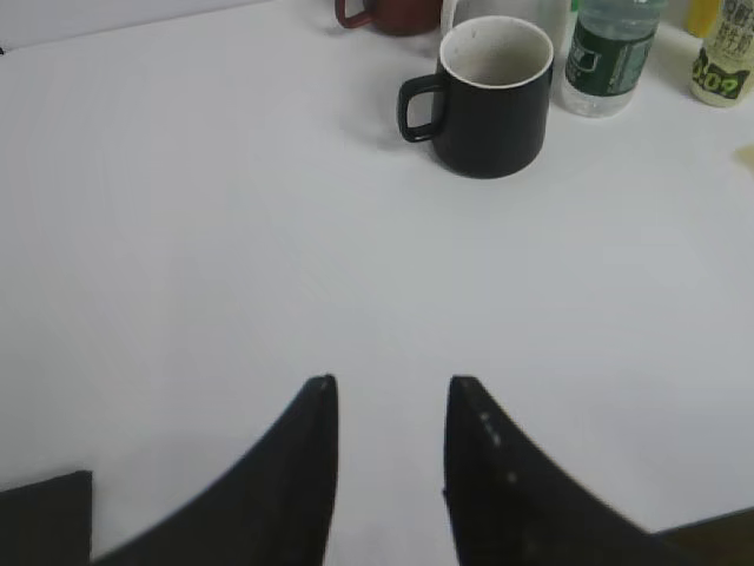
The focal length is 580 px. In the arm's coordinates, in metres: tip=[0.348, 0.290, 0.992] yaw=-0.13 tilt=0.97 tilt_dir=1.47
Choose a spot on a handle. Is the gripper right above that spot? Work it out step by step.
Handle: at (432, 83)
Where the gripper would land: below the picture
Offset right in the picture: about 0.028 m
Offset up in the picture: about 0.301 m
Picture right, in the arm's axes = (cos(yaw), sin(yaw)) = (cos(-0.13), sin(-0.13)) = (0.992, -0.130)
Picture up, in the arm's axes = (-sin(yaw), cos(yaw)) = (0.130, 0.992)
Move = offset right * picture right + offset up * picture up = 0.028 * (0.992, -0.130) + 0.301 * (0.130, 0.992) = (0.067, 0.295) m
Goal = tip + move = (0.348, 0.290) + (0.067, 0.295) = (0.415, 0.585) m
Distance to move = sqrt(0.067^2 + 0.295^2) = 0.303 m
Lined up (within 0.02 m)? 0.303 >= 0.02, so no
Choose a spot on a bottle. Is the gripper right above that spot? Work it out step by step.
Bottle: at (614, 34)
Where the gripper would land: below the picture
Offset right in the picture: about 0.161 m
Offset up in the picture: about 0.335 m
Picture right, in the arm's axes = (cos(yaw), sin(yaw)) = (cos(-0.13), sin(-0.13)) = (0.992, -0.130)
Picture up, in the arm's axes = (-sin(yaw), cos(yaw)) = (0.130, 0.992)
Move = offset right * picture right + offset up * picture up = 0.161 * (0.992, -0.130) + 0.335 * (0.130, 0.992) = (0.203, 0.311) m
Goal = tip + move = (0.348, 0.290) + (0.203, 0.311) = (0.551, 0.601) m
Distance to move = sqrt(0.203^2 + 0.311^2) = 0.371 m
Lined up (within 0.02 m)? 0.371 >= 0.02, so no
